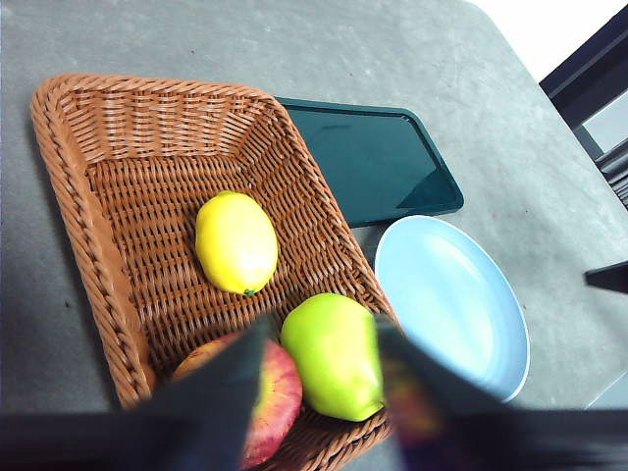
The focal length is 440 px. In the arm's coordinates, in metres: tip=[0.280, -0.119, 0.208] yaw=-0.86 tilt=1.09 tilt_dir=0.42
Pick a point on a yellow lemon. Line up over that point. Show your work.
Yellow lemon: at (235, 242)
Where the gripper would land: (166, 456)
Gap right in the picture: about 0.006 m
Gap up in the picture: about 0.119 m
Picture right, in the arm's axes = (cos(yaw), sin(yaw)) = (cos(-0.86), sin(-0.86)) = (0.652, -0.758)
Picture up, in the arm's axes = (-sin(yaw), cos(yaw)) = (0.758, 0.652)
Move = gap right * picture right + gap up * picture up = 0.006 * (0.652, -0.758) + 0.119 * (0.758, 0.652) = (0.094, 0.073) m
Goal = tip + move = (0.280, -0.119) + (0.094, 0.073) = (0.374, -0.046) m
Distance to move = sqrt(0.094^2 + 0.073^2) = 0.119 m
Lined up to begin with (within 0.02 m)? 0.119 >= 0.02, so no
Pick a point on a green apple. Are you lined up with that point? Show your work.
Green apple: at (335, 356)
Where the gripper would land: (166, 456)
Gap right in the picture: about 0.075 m
Gap up in the picture: about 0.049 m
Picture right, in the arm's axes = (cos(yaw), sin(yaw)) = (cos(-0.86), sin(-0.86)) = (0.652, -0.758)
Picture up, in the arm's axes = (-sin(yaw), cos(yaw)) = (0.758, 0.652)
Move = gap right * picture right + gap up * picture up = 0.075 * (0.652, -0.758) + 0.049 * (0.758, 0.652) = (0.086, -0.025) m
Goal = tip + move = (0.280, -0.119) + (0.086, -0.025) = (0.366, -0.144) m
Distance to move = sqrt(0.086^2 + (-0.025)^2) = 0.090 m
Lined up (within 0.02 m)? 0.090 >= 0.02, so no
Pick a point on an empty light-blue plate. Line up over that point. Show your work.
Empty light-blue plate: at (452, 303)
Where the gripper would land: (166, 456)
Gap right in the picture: about 0.266 m
Gap up in the picture: about 0.173 m
Picture right, in the arm's axes = (cos(yaw), sin(yaw)) = (cos(-0.86), sin(-0.86)) = (0.652, -0.758)
Picture up, in the arm's axes = (-sin(yaw), cos(yaw)) = (0.758, 0.652)
Move = gap right * picture right + gap up * picture up = 0.266 * (0.652, -0.758) + 0.173 * (0.758, 0.652) = (0.305, -0.089) m
Goal = tip + move = (0.280, -0.119) + (0.305, -0.089) = (0.585, -0.208) m
Distance to move = sqrt(0.305^2 + (-0.089)^2) = 0.318 m
Lined up to begin with (within 0.02 m)? 0.318 >= 0.02, so no
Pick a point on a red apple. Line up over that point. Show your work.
Red apple: at (276, 392)
Where the gripper would land: (166, 456)
Gap right in the picture: about 0.037 m
Gap up in the picture: about 0.022 m
Picture right, in the arm's axes = (cos(yaw), sin(yaw)) = (cos(-0.86), sin(-0.86)) = (0.652, -0.758)
Picture up, in the arm's axes = (-sin(yaw), cos(yaw)) = (0.758, 0.652)
Move = gap right * picture right + gap up * picture up = 0.037 * (0.652, -0.758) + 0.022 * (0.758, 0.652) = (0.041, -0.014) m
Goal = tip + move = (0.280, -0.119) + (0.041, -0.014) = (0.321, -0.133) m
Distance to move = sqrt(0.041^2 + (-0.014)^2) = 0.043 m
Lined up to begin with (within 0.02 m)? 0.043 >= 0.02, so no
